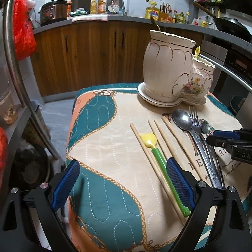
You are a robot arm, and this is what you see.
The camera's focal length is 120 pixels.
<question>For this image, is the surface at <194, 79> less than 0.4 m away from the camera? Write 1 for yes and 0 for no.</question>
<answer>1</answer>
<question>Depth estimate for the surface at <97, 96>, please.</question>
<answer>0.251 m</answer>
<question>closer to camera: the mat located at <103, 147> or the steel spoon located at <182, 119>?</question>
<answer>The mat</answer>
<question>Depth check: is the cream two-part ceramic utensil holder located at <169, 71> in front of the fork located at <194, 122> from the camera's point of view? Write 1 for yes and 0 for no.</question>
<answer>1</answer>
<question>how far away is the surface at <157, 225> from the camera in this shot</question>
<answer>0.095 m</answer>
